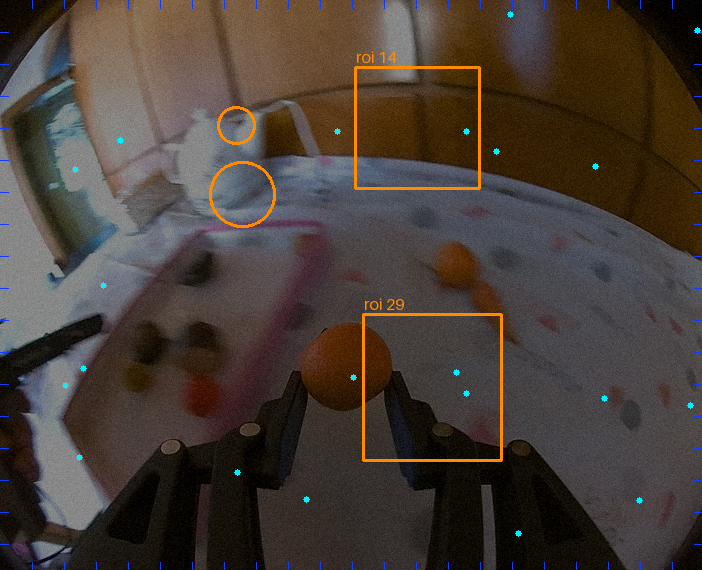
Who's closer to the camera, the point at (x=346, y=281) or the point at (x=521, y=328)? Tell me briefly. The point at (x=521, y=328).
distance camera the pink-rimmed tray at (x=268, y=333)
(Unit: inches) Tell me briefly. Roughly 7.2 inches.
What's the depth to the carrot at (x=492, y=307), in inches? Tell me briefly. Depth: 7.5 inches.
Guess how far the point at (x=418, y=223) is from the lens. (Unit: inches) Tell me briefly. 11.2 inches, roughly.
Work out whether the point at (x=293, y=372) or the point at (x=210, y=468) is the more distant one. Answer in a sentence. The farther one is the point at (x=293, y=372).
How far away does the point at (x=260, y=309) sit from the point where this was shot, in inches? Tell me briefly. Roughly 8.9 inches.
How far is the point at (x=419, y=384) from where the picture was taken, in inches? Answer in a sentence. That's 6.5 inches.
